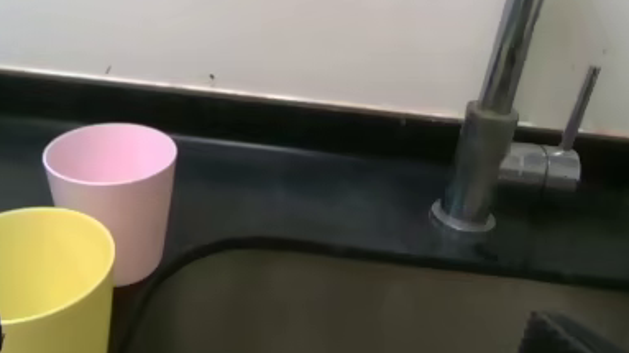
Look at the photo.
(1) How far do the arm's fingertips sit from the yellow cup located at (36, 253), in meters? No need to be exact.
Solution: 0.20 meters
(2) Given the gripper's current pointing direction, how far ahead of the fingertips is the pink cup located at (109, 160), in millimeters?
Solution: 216 millimeters
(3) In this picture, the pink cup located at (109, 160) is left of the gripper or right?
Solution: left
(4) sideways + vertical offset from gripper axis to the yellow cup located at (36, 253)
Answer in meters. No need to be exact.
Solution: 0.11 meters left, then 0.10 meters down
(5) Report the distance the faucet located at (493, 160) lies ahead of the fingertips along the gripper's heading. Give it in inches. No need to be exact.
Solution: 11 inches
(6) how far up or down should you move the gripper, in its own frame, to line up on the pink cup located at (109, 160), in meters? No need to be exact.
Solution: 0.10 meters down
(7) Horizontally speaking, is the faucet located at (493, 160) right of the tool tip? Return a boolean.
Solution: true
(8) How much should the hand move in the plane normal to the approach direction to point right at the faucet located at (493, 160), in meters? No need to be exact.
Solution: 0.17 meters right, then 0.13 meters down
